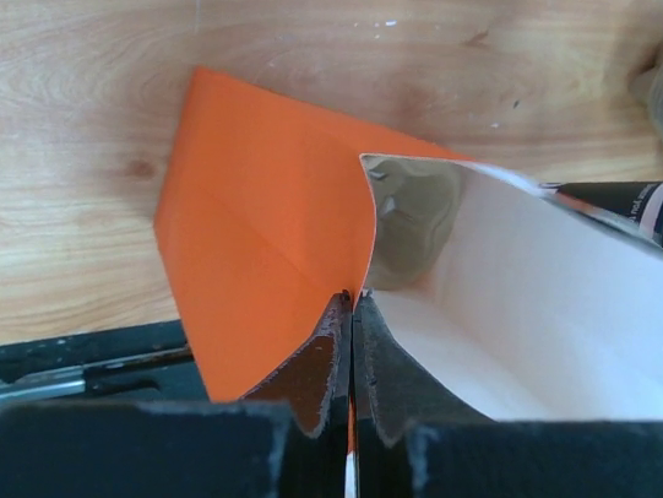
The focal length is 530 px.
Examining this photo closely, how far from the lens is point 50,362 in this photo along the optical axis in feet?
1.306

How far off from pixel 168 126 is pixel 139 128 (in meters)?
0.018

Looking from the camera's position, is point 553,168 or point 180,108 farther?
point 553,168

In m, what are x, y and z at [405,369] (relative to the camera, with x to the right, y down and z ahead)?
(0.013, 0.021, 0.091)

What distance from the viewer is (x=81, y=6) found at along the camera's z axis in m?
0.307

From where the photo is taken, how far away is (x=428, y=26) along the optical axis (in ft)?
1.251

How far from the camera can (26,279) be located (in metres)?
0.354

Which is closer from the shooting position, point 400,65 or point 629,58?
point 400,65

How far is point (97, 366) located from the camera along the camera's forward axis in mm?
409

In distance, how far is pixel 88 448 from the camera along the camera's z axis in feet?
0.109

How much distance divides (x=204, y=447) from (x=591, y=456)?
2.4 cm

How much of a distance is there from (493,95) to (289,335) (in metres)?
0.328

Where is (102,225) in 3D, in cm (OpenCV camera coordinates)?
(-15.1, -1.6, 35.7)

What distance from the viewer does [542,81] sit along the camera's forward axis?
0.433 metres

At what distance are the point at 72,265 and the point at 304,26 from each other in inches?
8.74

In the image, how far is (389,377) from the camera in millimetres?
88

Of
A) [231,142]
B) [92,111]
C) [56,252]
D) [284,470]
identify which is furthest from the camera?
[56,252]

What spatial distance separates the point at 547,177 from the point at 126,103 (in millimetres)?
354

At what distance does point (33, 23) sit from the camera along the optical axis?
0.993ft

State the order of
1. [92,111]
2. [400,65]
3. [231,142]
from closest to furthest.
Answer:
1. [231,142]
2. [92,111]
3. [400,65]

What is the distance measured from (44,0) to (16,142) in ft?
0.274

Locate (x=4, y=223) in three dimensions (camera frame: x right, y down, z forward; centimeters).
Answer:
(-20.3, -1.6, 33.7)

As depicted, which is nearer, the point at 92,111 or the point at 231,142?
the point at 231,142
